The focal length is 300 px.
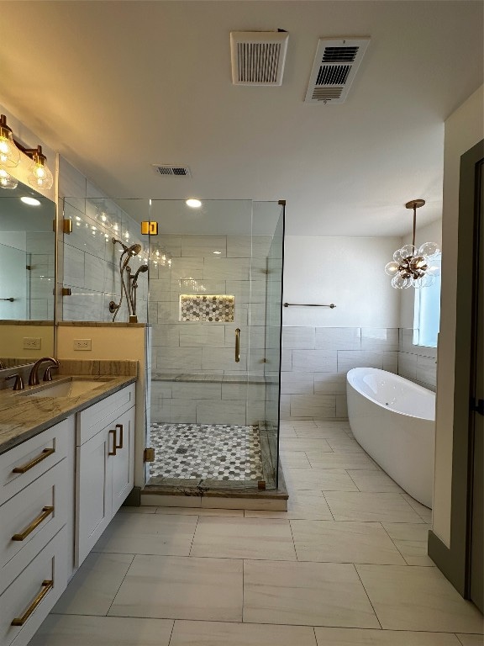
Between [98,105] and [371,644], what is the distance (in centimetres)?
292

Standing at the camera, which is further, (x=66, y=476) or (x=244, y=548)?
(x=244, y=548)

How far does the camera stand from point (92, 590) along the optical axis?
148 centimetres

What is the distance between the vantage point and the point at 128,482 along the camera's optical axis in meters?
2.08

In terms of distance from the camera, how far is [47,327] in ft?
7.09

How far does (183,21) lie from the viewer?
3.90ft

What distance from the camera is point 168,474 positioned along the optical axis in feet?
8.00

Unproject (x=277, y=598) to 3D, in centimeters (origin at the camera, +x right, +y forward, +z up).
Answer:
(17, 146, -135)

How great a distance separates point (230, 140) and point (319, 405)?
3.41 metres

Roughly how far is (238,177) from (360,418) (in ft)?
8.90

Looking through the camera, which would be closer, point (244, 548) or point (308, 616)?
point (308, 616)

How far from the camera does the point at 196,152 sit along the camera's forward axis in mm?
2109

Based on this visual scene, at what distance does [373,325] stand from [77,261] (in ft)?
12.2

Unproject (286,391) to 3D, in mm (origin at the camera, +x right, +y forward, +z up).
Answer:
(616, 4184, -956)

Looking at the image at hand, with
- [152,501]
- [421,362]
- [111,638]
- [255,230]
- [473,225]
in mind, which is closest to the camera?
[111,638]

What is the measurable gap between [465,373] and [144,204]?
285 centimetres

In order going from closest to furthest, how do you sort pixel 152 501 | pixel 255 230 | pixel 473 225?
pixel 473 225
pixel 152 501
pixel 255 230

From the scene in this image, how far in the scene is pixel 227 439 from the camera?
124 inches

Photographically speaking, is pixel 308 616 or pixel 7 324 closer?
pixel 308 616

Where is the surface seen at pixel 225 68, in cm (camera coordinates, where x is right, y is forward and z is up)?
(-8, 141, 120)

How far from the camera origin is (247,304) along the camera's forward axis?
10.5 feet

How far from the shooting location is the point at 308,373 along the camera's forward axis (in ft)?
13.8

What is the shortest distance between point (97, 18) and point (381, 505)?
3.23 m
